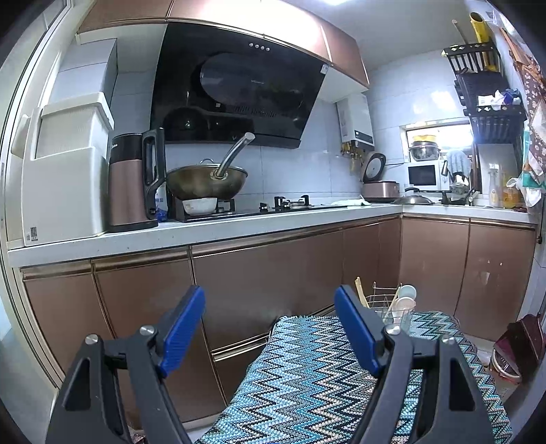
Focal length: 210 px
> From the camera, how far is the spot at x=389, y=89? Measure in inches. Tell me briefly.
From where the picture was taken, the spot at x=389, y=89 is about 57.5 inches away.
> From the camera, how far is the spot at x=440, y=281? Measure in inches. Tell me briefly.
From where the picture was taken, the spot at x=440, y=281 is about 34.9 inches away.
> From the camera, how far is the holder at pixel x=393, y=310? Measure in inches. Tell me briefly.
From where the picture was taken, the holder at pixel x=393, y=310 is about 16.5 inches away.
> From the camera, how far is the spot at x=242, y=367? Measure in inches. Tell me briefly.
From where the picture was taken, the spot at x=242, y=367 is about 22.3 inches away.
